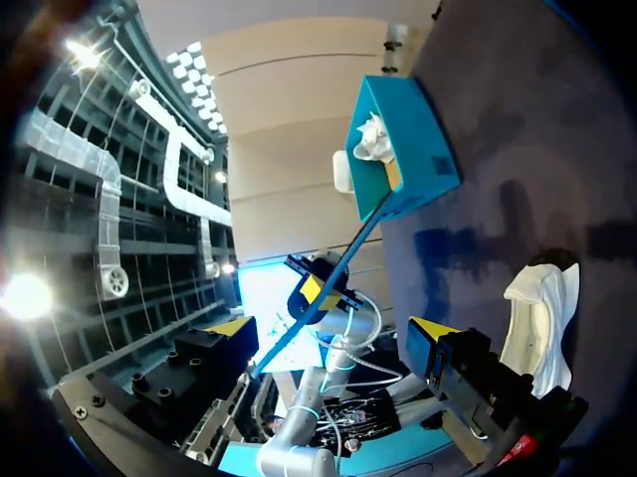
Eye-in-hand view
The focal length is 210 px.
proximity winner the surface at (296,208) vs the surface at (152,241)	surface at (296,208)
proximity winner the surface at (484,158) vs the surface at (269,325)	surface at (484,158)
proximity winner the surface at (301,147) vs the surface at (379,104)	surface at (379,104)
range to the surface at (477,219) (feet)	1.1
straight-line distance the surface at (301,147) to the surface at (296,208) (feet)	2.2
